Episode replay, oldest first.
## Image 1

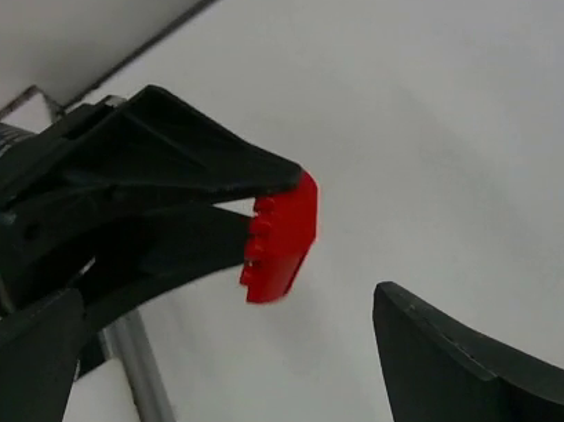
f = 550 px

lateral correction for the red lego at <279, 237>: 0.018m to the right
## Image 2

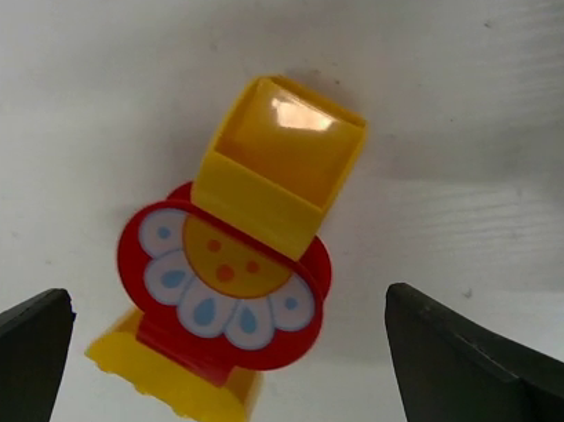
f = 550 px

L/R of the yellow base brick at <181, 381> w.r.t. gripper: left
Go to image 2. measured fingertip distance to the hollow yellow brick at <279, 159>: 0.042m
